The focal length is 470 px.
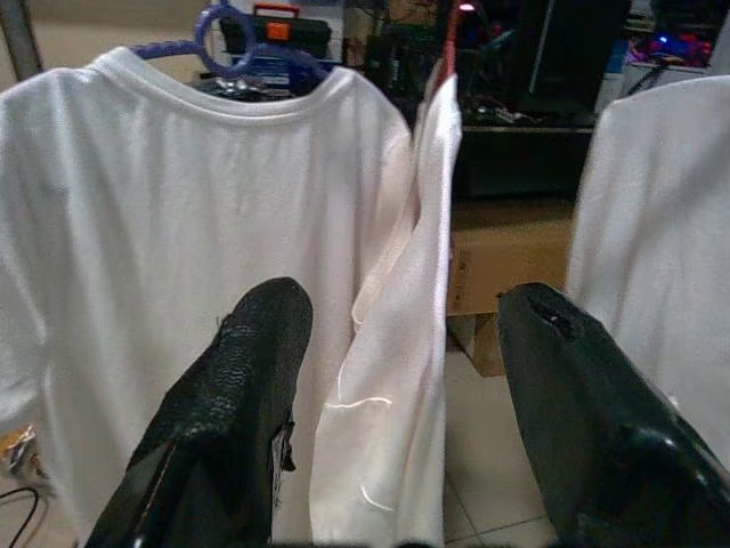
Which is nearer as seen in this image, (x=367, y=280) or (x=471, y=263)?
(x=367, y=280)

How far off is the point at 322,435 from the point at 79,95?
0.283 metres

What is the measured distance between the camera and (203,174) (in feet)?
1.119

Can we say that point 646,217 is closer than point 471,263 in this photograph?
Yes

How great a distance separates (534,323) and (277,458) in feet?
0.164

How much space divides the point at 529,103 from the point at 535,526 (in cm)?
85.7

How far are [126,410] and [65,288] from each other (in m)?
0.108

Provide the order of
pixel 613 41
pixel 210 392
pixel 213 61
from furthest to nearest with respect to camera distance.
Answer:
pixel 613 41 → pixel 213 61 → pixel 210 392

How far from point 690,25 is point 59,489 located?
1.506m

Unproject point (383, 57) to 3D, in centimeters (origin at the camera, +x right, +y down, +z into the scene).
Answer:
(4.1, -53.7, 113.6)

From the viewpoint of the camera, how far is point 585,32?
87.1 cm

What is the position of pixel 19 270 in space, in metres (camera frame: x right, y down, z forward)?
(-0.225, -0.003, 0.295)

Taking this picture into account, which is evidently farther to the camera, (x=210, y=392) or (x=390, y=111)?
(x=390, y=111)

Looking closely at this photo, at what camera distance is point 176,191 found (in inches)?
13.20

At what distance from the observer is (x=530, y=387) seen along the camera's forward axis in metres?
0.081

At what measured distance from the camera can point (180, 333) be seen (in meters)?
0.359

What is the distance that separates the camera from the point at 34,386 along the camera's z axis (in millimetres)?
323

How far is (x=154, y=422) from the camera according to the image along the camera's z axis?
61 millimetres

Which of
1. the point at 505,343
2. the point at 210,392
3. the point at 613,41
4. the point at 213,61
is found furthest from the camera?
the point at 613,41

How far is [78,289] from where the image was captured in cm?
31.5

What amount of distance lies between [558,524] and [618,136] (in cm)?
37.2

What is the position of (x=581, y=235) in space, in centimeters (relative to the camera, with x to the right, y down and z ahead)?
(18.2, -3.3, 39.0)

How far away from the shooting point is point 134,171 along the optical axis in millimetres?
315
